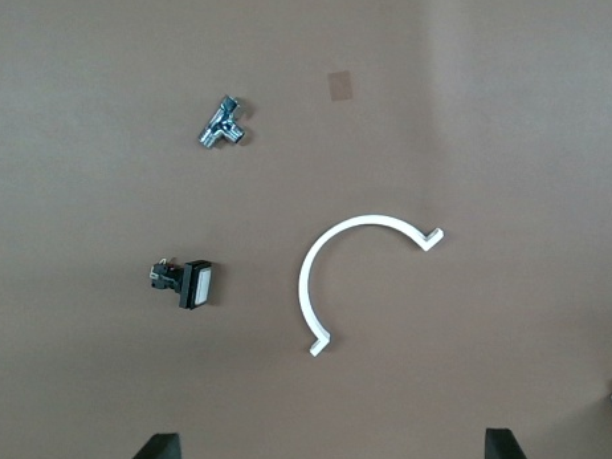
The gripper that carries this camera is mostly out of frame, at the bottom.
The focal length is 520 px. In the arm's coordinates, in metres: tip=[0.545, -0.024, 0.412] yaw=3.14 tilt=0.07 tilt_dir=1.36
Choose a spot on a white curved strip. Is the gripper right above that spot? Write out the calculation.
White curved strip: at (366, 220)
Spot straight below the gripper: (365, 243)
Offset right in the image ≈ 0.002 m
Offset up in the image ≈ 0.025 m
Image right, in the arm's axes = (cos(yaw), sin(yaw)) = (cos(3.14), sin(3.14)) = (-1.000, 0.002)
Image up, in the arm's axes = (-sin(yaw), cos(yaw)) = (-0.002, -1.000)
Move = offset right × image right + offset up × image up = 0.002 × (-1.000, 0.002) + 0.025 × (-0.002, -1.000) = (-0.002, -0.025) m
New position = tip + move = (0.545, -0.024) + (-0.002, -0.025) = (0.543, -0.049) m
Length of the move = √((-0.002)² + (-0.025)²) = 0.025 m
Lined up (within 0.02 m)? 0.025 ≥ 0.02, so no
